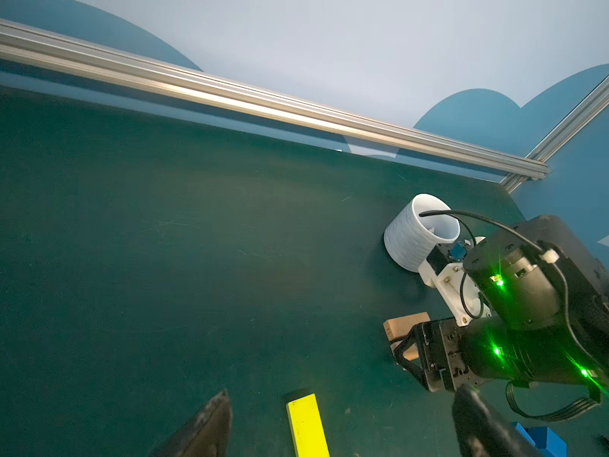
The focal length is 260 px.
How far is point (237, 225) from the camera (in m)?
0.364
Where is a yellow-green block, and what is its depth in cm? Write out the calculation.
Pixel: (304, 417)
Opposite edges: (291, 431), (322, 424)
Size in the image = √((322 − 291)² + (431 − 424)²) = 32 px
Physical size ≈ 3.0 cm
Distance from the camera = focal length × physical size ÷ size in the image = 260 × 3.0 ÷ 32 = 24.4 cm
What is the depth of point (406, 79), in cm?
48.3
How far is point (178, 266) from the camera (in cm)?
30.6
